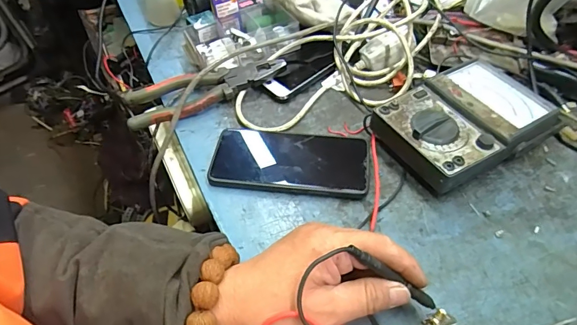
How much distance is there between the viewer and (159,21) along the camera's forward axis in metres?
0.650

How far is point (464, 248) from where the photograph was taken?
1.232ft

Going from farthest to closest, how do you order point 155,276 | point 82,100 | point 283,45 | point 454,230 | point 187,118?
point 82,100
point 283,45
point 187,118
point 454,230
point 155,276

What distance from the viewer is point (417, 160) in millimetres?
402

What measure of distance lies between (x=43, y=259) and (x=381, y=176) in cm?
31.0

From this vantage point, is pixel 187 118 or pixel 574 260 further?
pixel 187 118

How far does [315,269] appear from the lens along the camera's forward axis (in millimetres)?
268

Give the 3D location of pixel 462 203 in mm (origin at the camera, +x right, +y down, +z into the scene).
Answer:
(171, 41, 408)

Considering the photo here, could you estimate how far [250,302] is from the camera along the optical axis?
274 millimetres

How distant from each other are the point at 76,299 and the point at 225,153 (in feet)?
0.651

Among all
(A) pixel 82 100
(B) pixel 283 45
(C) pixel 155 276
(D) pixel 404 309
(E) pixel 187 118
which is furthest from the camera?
(A) pixel 82 100

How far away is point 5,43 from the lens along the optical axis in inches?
64.41

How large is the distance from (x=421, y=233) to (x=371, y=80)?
22.2 centimetres

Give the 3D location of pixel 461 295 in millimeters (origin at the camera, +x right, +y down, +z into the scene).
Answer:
(145, 111, 346)

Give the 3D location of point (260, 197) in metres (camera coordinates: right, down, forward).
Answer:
(-0.028, 0.035, 0.415)

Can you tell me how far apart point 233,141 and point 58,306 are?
225 mm

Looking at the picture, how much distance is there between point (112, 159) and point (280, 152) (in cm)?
106.6

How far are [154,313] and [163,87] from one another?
0.999ft

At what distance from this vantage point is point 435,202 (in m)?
0.410

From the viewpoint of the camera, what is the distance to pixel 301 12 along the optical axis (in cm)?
54.1

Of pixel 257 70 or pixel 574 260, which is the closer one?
pixel 574 260

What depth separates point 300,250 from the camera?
0.281m

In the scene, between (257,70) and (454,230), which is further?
(257,70)
